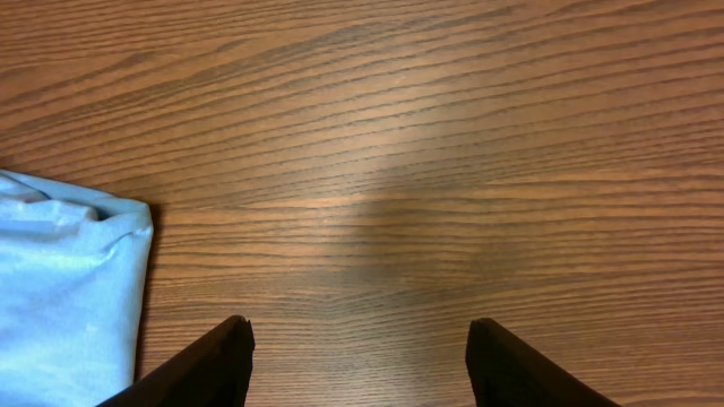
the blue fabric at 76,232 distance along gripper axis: 16.6cm
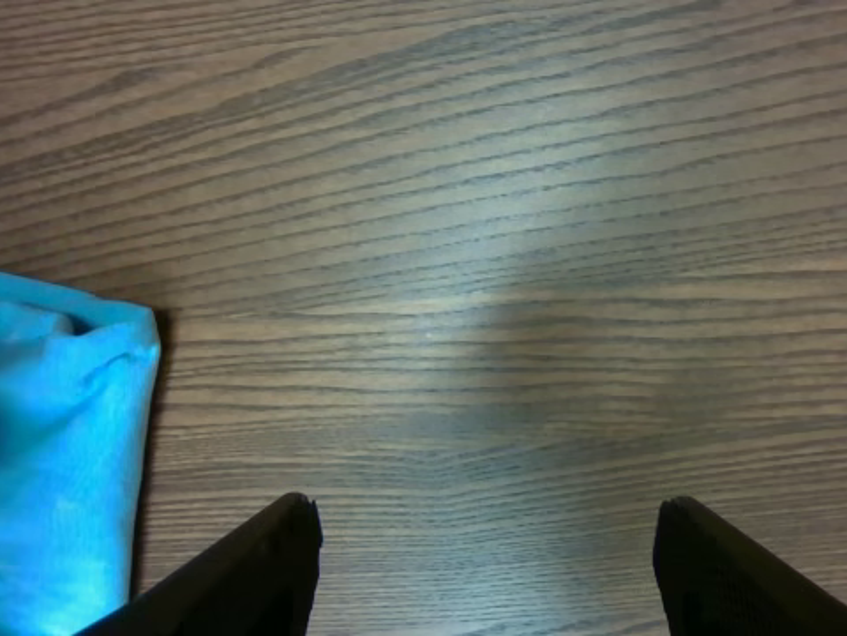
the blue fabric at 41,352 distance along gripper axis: 15.5cm
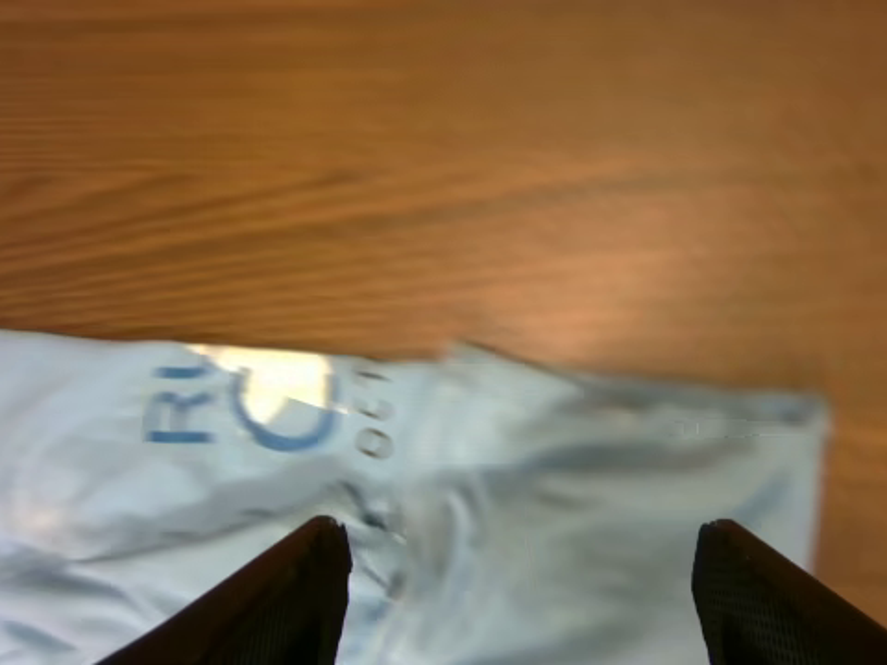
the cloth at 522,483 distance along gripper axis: 16.7cm
